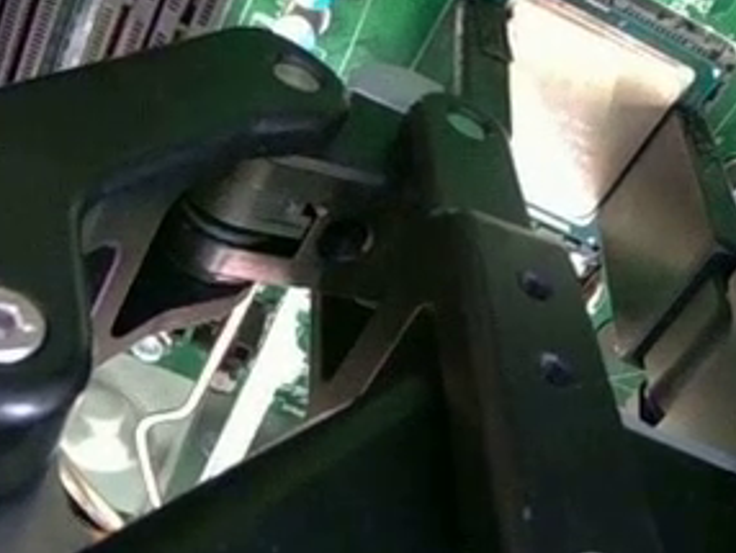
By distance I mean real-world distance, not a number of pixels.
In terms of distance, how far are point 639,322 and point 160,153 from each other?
71 millimetres

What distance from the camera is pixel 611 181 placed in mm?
157

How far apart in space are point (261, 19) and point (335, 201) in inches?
2.29

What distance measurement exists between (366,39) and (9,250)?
0.298 ft

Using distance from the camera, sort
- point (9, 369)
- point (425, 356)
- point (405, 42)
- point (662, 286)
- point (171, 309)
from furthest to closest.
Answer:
point (405, 42)
point (662, 286)
point (171, 309)
point (425, 356)
point (9, 369)

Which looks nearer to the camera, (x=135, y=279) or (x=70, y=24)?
(x=135, y=279)

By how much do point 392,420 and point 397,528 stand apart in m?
0.010

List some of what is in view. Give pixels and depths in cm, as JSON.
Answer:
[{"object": "cpu", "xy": [582, 93], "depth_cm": 14.9}]

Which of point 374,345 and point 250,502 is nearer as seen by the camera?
point 250,502

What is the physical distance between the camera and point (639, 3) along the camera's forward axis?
14.3 cm

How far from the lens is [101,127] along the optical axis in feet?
0.296

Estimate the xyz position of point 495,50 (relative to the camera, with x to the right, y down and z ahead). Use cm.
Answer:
(1.7, -3.0, 13.2)

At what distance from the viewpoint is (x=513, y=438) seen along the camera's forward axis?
7.4 centimetres

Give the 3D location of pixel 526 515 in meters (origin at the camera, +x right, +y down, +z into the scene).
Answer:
(0.011, 0.016, 0.069)

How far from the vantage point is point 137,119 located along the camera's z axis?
0.093 metres

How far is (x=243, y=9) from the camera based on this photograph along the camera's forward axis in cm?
15.5

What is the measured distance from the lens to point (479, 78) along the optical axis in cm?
12.5

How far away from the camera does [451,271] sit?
3.55 inches
